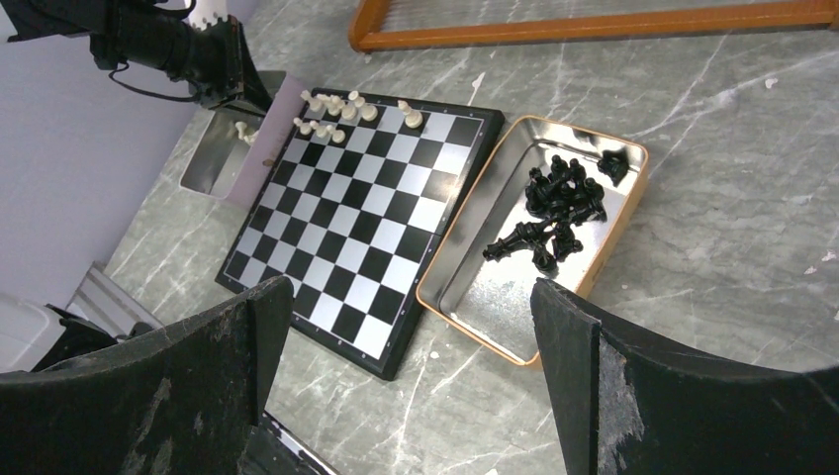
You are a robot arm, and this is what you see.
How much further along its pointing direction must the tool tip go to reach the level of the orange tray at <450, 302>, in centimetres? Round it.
13 centimetres
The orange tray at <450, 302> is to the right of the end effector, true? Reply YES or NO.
YES
